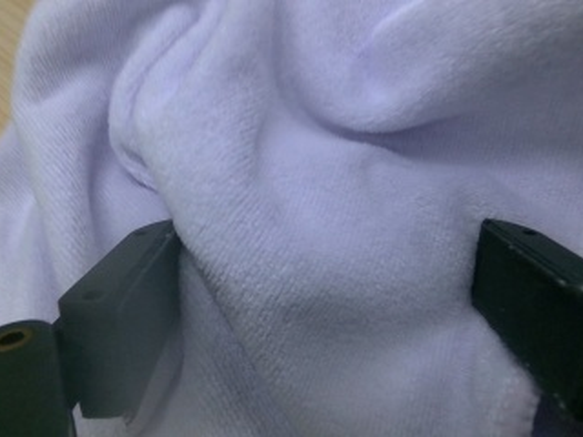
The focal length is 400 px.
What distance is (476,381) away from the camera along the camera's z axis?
8.2 centimetres

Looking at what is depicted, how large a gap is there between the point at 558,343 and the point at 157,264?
3.03 inches

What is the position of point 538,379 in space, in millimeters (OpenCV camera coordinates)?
(46, 30, 73)

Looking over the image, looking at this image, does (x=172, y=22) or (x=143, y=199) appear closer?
(x=143, y=199)

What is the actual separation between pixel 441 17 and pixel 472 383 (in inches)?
3.27

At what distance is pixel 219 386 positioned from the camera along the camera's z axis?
85 mm

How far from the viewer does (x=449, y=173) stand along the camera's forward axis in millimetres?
99

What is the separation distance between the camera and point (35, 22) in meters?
0.125

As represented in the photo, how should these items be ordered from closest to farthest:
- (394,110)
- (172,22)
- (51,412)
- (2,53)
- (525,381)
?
(51,412) → (525,381) → (394,110) → (172,22) → (2,53)

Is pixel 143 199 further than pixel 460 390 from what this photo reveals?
Yes

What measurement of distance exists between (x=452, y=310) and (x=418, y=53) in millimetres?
62

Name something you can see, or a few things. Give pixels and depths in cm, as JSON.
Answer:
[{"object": "towel", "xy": [308, 182], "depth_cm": 9.4}]

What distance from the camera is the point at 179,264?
3.67 inches

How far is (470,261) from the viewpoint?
3.59 inches

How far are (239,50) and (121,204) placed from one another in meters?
0.055

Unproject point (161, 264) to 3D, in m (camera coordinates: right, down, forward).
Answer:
(-0.028, 0.010, 0.084)

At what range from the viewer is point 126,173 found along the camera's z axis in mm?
121

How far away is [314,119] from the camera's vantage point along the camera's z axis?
11.0 centimetres
